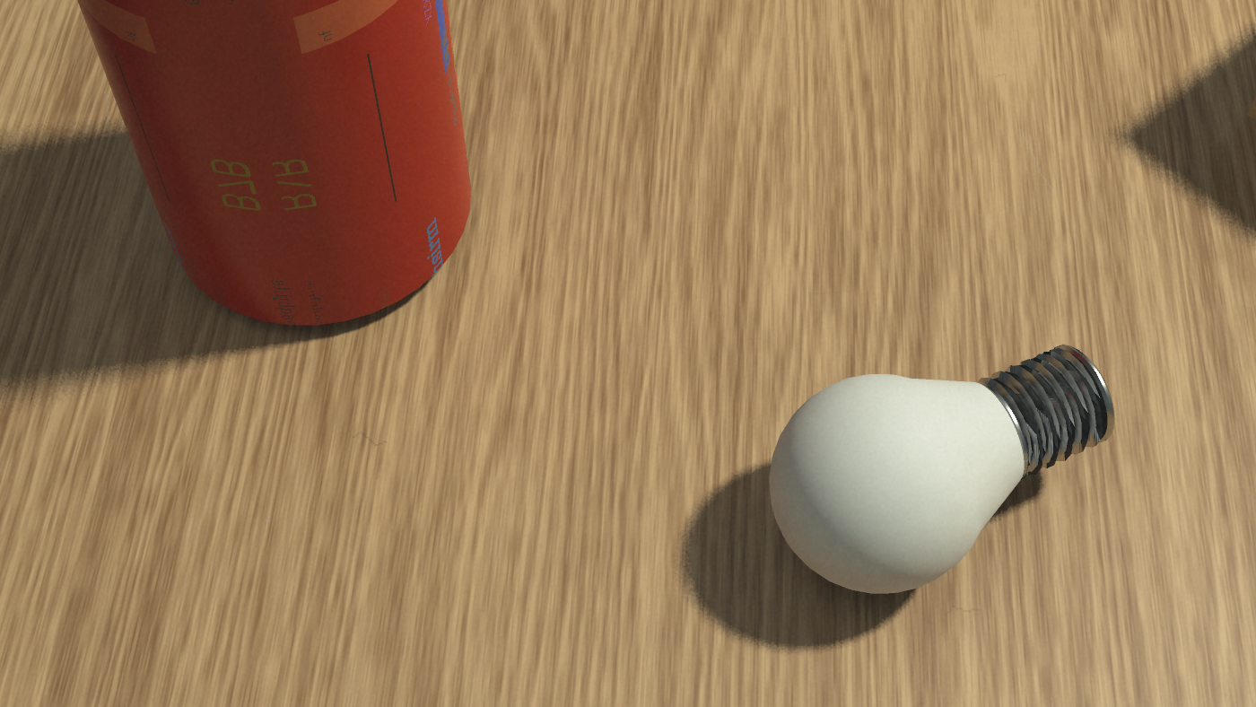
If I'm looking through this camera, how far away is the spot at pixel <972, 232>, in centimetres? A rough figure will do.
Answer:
46
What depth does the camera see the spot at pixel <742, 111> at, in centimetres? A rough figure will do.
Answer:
49
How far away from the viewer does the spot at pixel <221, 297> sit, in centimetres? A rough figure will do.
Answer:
44
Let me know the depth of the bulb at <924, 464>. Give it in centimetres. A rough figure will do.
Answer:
37
